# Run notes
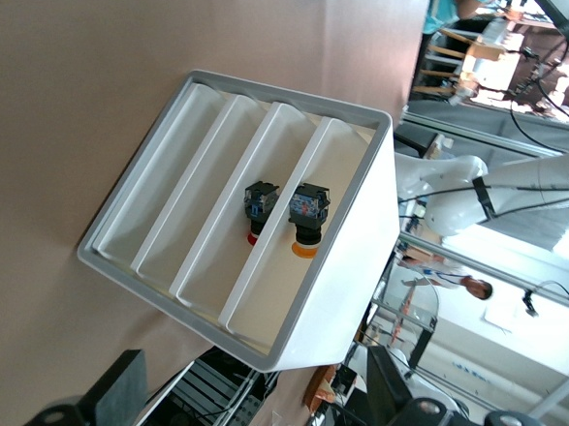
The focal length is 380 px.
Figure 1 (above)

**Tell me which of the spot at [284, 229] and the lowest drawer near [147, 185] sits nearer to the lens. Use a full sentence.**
For the spot at [284, 229] versus the lowest drawer near [147, 185], closer to the camera is the spot at [284, 229].

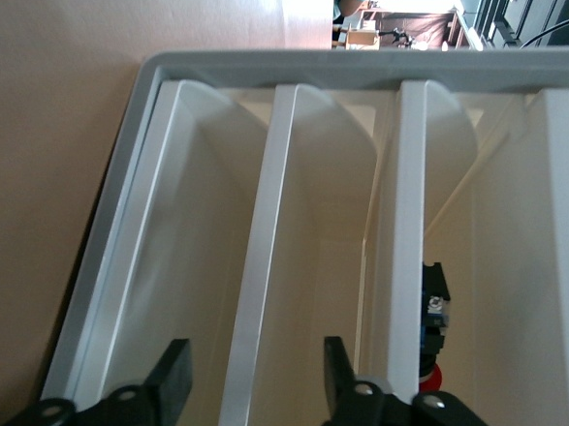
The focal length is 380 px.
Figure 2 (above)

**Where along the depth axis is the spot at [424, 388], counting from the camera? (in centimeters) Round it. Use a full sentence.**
Relative to the camera, the spot at [424, 388] sits at a depth of 22 centimetres.

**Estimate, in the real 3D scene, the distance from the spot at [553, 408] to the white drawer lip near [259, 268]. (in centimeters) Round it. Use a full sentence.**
The distance separating the spot at [553, 408] and the white drawer lip near [259, 268] is roughly 13 centimetres.

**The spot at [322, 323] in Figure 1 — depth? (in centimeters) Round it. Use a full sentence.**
In camera coordinates, the spot at [322, 323] in Figure 1 has a depth of 42 centimetres.

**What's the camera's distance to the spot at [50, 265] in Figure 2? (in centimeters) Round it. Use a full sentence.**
The z-distance from the camera to the spot at [50, 265] in Figure 2 is 16 centimetres.

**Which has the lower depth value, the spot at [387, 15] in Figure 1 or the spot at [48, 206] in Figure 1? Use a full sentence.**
Between the spot at [387, 15] in Figure 1 and the spot at [48, 206] in Figure 1, the one closer to the camera is the spot at [48, 206] in Figure 1.

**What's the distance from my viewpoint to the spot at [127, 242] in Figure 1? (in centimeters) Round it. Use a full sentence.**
From the lens, the spot at [127, 242] in Figure 1 is about 48 centimetres away.

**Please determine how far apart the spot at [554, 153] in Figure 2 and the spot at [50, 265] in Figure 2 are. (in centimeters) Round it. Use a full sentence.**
The vector from the spot at [554, 153] in Figure 2 to the spot at [50, 265] in Figure 2 has a length of 23 centimetres.

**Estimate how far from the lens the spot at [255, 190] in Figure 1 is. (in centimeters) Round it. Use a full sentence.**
The spot at [255, 190] in Figure 1 has a depth from the camera of 45 centimetres.

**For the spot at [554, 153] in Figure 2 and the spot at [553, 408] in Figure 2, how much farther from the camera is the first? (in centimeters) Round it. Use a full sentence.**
Depth-wise, the spot at [554, 153] in Figure 2 exceeds the spot at [553, 408] in Figure 2 by 2 centimetres.

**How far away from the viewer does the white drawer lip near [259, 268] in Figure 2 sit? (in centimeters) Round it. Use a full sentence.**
The white drawer lip near [259, 268] in Figure 2 has a depth from the camera of 17 centimetres.

